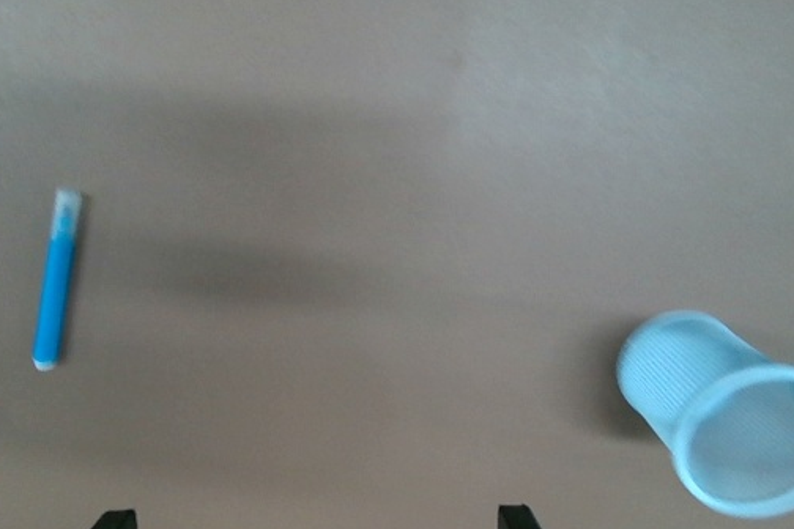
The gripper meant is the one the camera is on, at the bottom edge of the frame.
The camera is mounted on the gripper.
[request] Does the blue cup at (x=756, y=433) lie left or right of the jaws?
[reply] Right.
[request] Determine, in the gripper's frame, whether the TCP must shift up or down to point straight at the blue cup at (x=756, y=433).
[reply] Down.
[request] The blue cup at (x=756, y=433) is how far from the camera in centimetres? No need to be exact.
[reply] 37 cm.
